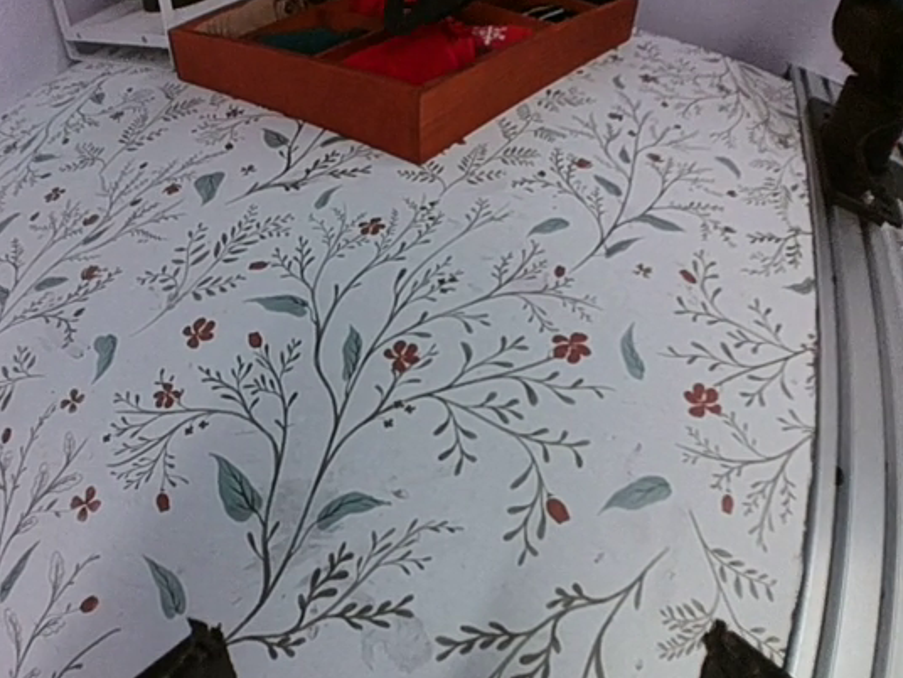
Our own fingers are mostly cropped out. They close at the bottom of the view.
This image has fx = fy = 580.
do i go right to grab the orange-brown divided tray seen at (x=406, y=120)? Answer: No
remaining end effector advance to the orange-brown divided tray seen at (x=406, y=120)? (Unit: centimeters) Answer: 28.1 cm
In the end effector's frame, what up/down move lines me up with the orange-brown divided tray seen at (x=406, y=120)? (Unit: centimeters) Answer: Up: 8.8 cm
